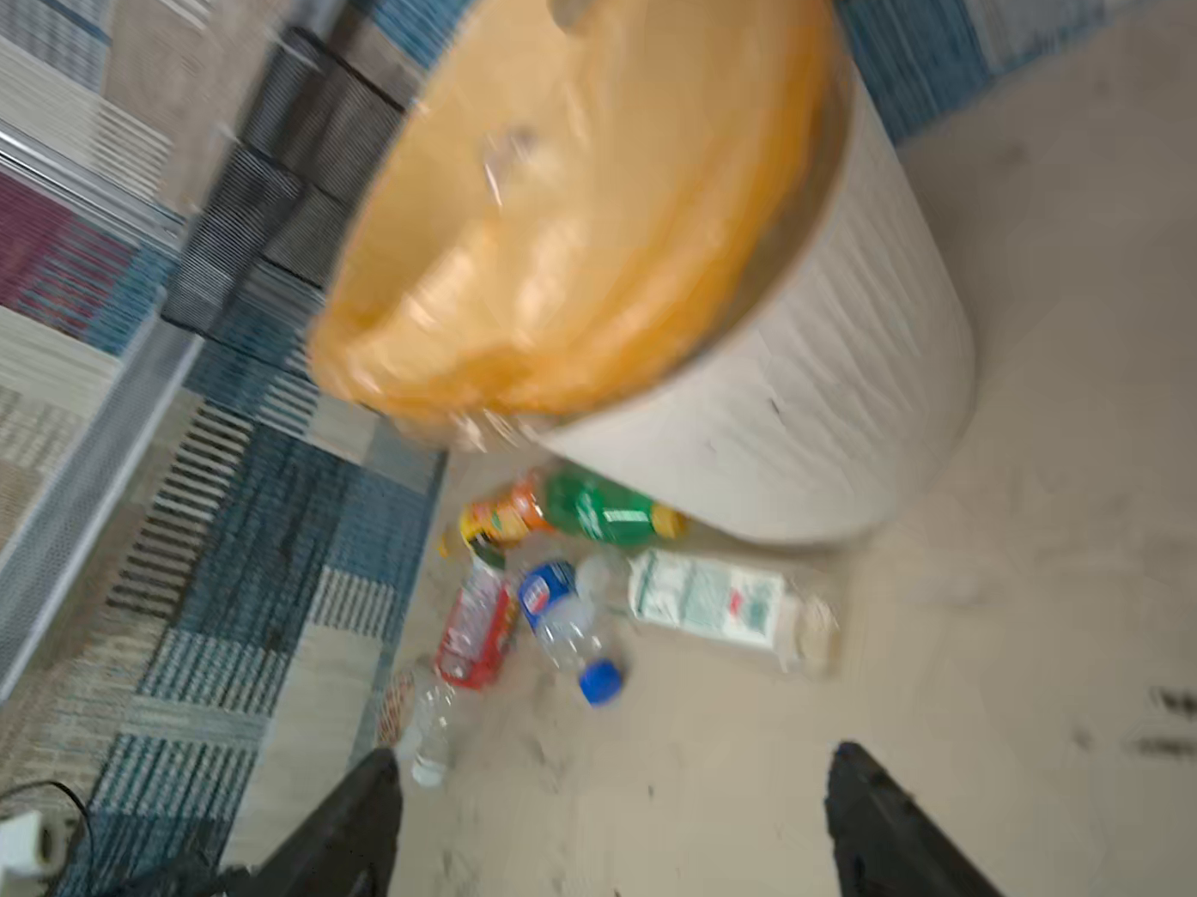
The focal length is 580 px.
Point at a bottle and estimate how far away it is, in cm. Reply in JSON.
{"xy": [566, 625], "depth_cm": 46.3}
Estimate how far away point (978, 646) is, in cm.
29.9
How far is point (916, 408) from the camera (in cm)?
30.3
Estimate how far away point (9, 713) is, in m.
0.557
